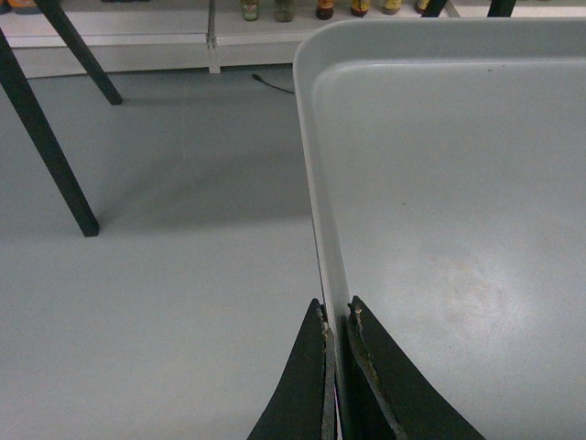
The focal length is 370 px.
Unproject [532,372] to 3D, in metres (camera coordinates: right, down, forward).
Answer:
(0.065, 0.041, 0.102)

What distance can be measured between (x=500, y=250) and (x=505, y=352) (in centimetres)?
3.4

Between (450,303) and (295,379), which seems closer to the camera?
(295,379)

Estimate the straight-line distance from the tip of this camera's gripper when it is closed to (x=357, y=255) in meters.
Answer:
0.02

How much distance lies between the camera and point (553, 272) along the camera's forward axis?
12.1cm

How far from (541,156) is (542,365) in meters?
0.08

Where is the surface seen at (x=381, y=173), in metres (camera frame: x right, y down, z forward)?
(0.029, -0.019, 0.131)

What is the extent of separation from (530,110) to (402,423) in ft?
0.49

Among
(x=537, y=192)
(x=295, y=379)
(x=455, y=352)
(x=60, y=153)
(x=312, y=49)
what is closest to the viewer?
(x=295, y=379)

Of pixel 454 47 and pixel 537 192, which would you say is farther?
pixel 454 47

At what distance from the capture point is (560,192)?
130 mm

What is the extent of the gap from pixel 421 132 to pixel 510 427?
104 mm

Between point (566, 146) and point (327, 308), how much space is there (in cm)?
12.0

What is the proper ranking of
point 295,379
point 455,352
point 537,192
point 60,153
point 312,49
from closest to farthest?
point 295,379 → point 455,352 → point 537,192 → point 312,49 → point 60,153

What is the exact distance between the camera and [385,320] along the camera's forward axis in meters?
0.10

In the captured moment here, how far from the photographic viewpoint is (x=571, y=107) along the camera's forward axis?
0.16 meters

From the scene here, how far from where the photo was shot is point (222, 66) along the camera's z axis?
1398mm

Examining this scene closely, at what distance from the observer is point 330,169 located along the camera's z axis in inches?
5.21

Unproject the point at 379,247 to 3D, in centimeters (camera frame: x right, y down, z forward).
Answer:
(2.5, 0.7, 11.6)

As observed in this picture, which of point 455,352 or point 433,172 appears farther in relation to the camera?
point 433,172

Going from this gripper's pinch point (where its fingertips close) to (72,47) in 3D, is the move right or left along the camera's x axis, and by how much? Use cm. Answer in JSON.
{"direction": "left", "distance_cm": 65.4}

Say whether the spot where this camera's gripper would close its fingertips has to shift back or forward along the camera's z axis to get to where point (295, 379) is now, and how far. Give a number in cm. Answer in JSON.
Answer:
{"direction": "back", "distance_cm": 3.1}

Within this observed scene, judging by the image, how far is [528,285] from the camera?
0.12 meters

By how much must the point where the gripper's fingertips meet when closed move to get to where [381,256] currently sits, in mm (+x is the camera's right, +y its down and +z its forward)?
(17, -13, 16)

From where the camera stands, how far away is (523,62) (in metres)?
0.17

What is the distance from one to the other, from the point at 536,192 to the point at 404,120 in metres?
0.06

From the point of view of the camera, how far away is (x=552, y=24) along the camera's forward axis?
0.18 meters
